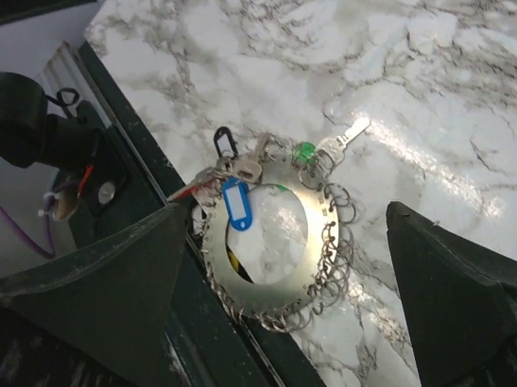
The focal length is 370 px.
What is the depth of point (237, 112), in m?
0.386
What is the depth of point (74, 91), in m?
0.573
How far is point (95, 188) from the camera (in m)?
0.460
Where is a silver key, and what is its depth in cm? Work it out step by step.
Location: (333, 146)
Opposite edges: (327, 155), (365, 117)
Span in pixels = sqrt((365 - 327)^2 + (155 - 117)^2) = 54 px
Actual span: about 4.5 cm
Distance from the camera = focal length * actual span / span in pixels = 370 * 4.5 / 54 = 30.8 cm
